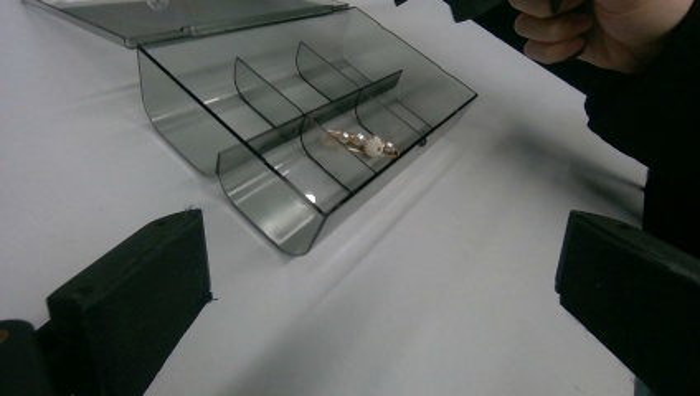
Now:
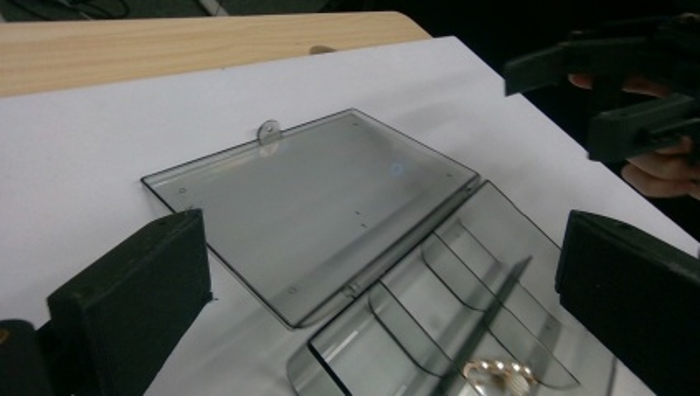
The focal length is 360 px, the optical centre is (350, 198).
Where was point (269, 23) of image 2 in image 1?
out of view
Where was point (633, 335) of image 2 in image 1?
on the gripper
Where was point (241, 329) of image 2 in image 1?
[113, 95]
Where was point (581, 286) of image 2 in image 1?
on the gripper
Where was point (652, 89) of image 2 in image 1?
out of view
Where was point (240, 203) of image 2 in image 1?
[121, 25]
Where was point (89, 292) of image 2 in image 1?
on the gripper
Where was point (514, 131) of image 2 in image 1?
[419, 16]
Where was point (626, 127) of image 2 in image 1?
moved
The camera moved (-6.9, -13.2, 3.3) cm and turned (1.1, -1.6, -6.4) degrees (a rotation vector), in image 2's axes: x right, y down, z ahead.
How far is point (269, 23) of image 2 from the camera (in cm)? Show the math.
Match in image 1: out of view, so can't triangulate
Depth ≈ 39.3 cm
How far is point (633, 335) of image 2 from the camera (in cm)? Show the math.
Match in image 1: it moves with the camera, so can't triangulate
Depth ≈ 6.5 cm
